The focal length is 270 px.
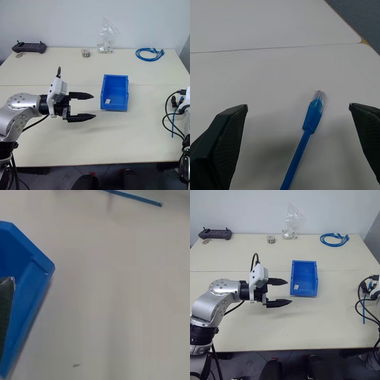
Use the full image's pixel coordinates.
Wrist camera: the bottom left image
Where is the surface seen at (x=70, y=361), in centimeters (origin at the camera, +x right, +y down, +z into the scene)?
(-2.2, 6.8, 24.4)

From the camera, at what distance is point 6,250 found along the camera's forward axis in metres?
0.256

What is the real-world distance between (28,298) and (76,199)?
23.0 cm

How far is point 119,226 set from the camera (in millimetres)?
373

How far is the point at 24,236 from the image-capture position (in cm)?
24.9

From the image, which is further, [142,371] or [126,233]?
[126,233]

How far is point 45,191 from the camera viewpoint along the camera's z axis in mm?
423

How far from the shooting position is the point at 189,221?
15.14 inches

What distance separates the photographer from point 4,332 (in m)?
0.093

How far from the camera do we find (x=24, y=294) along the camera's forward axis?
0.231 m

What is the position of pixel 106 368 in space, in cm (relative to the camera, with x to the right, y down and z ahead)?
(1.0, 7.3, 24.3)

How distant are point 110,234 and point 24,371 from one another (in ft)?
0.681

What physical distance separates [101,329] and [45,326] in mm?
55

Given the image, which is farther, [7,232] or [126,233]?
[126,233]

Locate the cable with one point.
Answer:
(112, 192)

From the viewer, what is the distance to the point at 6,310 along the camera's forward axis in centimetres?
9.3

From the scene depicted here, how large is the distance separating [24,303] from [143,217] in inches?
9.25
